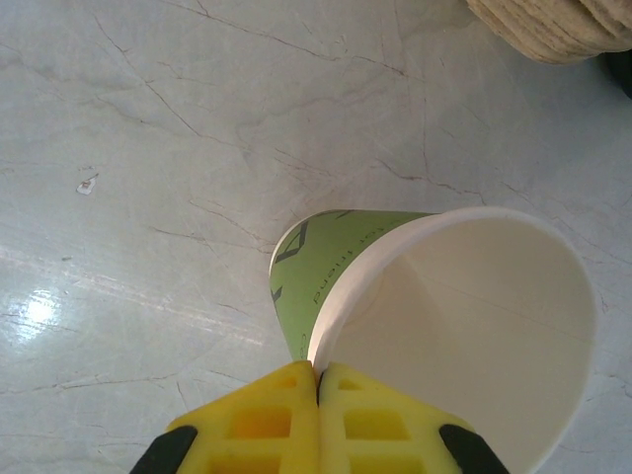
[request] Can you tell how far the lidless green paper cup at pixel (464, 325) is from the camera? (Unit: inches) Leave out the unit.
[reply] 5.8
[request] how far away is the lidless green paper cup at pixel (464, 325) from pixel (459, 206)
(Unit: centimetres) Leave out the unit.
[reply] 9.6
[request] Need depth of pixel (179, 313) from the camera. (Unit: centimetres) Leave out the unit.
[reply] 19.8
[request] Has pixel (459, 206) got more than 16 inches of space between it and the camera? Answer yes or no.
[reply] no
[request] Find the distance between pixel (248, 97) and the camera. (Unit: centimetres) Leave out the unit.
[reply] 18.1
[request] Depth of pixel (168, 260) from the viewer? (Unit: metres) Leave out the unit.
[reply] 0.190
